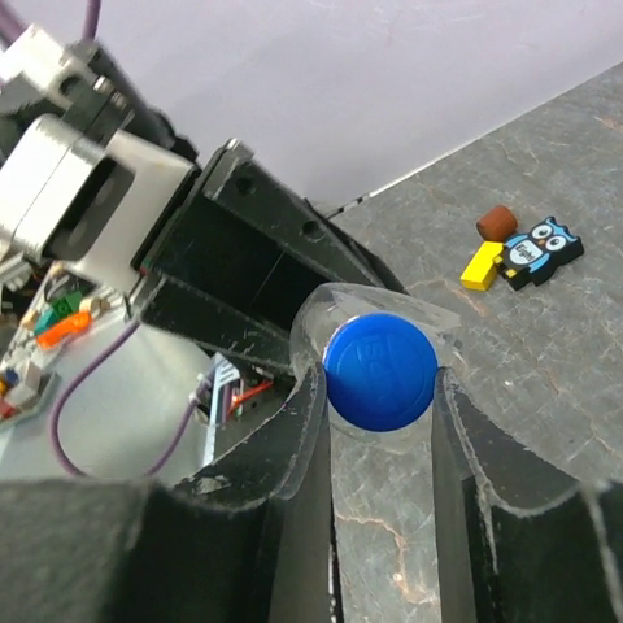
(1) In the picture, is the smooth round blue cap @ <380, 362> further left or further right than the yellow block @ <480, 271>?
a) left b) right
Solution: a
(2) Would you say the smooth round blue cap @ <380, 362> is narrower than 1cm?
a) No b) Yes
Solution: a
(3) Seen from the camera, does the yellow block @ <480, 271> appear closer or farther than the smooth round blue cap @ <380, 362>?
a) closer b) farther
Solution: b
